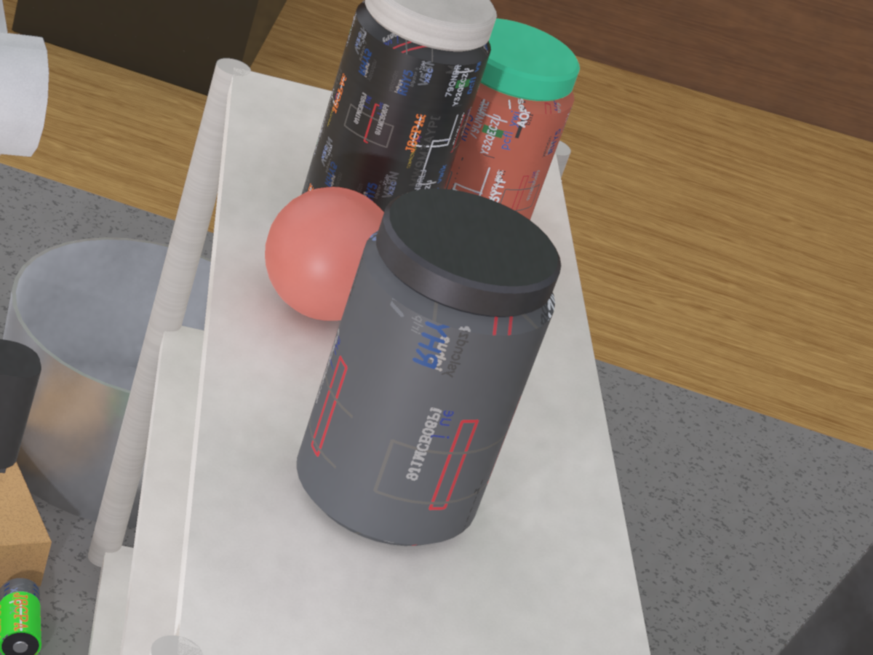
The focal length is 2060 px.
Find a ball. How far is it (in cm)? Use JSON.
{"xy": [319, 249], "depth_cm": 96.8}
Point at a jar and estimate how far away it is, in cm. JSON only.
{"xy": [428, 366], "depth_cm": 82.2}
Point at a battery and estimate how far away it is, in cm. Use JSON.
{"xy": [20, 618], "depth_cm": 129.6}
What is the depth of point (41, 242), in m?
1.711
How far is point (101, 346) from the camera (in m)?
1.579
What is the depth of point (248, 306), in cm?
100.0
